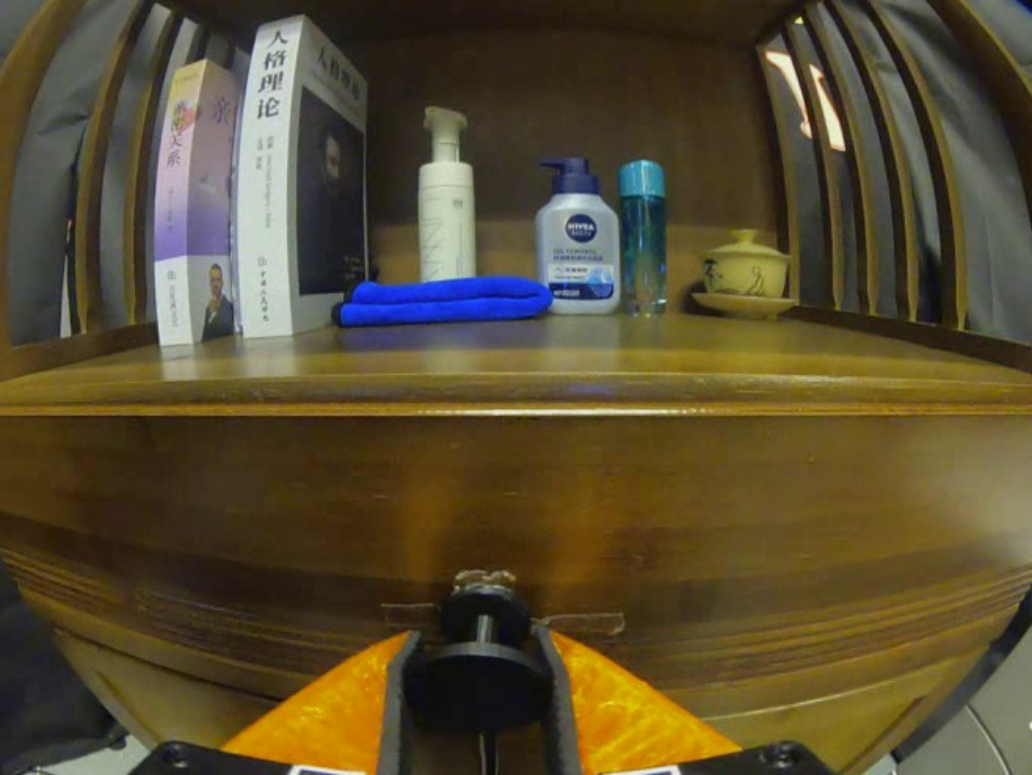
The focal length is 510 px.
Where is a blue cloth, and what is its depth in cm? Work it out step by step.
Position in the image: (472, 298)
Opposite edges: (339, 304), (550, 295)
Size in the image = √((550 - 339)² + (304 - 295)²) = 211 px
Real size ≈ 13.7 cm
Distance = focal length × real size / size in the image = 510 × 13.7 / 211 = 33.1 cm
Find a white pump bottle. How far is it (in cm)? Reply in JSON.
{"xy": [446, 176], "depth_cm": 34.0}
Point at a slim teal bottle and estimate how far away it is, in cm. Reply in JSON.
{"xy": [640, 181], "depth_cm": 33.1}
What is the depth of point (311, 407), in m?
0.142
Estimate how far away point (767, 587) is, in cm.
14.2
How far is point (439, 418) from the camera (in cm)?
13.4
